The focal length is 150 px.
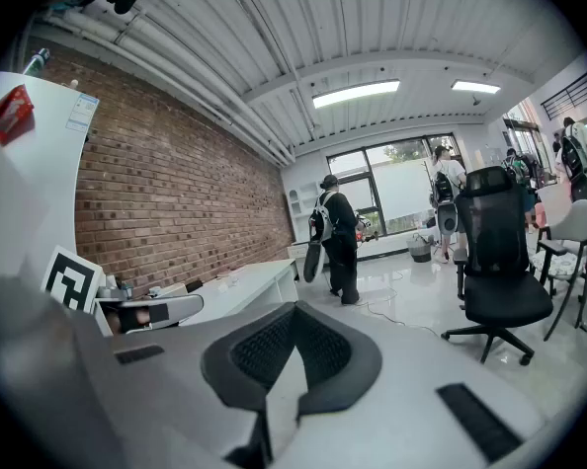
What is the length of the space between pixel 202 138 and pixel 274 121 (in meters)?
1.413

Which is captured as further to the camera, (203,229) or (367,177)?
(367,177)

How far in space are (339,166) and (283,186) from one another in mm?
1373

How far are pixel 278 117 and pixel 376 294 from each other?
2.973 metres

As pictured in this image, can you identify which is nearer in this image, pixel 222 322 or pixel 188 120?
pixel 222 322

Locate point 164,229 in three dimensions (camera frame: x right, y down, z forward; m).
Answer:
(-0.909, -0.029, 0.867)

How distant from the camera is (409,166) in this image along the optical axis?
2648 millimetres

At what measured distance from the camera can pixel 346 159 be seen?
307.1cm

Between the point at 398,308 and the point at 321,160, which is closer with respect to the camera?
the point at 398,308

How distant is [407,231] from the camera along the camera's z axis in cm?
274.6

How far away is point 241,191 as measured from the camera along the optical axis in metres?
1.837

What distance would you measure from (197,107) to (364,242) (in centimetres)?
356.6

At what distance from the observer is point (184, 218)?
103.7 cm

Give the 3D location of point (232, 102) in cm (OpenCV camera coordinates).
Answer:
(-66.7, -142.9, 122.6)

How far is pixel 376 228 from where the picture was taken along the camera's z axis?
10.079 feet

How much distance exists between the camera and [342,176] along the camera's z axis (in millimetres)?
3149

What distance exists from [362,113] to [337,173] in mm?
1367

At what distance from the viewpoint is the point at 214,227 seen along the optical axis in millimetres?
1334

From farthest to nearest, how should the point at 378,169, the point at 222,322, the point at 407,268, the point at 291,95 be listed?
the point at 378,169, the point at 407,268, the point at 291,95, the point at 222,322

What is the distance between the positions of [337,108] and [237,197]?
2247 millimetres

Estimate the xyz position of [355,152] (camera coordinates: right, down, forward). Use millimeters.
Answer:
(1407, -1869, 2991)

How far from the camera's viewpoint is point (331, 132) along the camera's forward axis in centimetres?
279.0

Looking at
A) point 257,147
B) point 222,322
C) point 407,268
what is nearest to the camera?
point 222,322
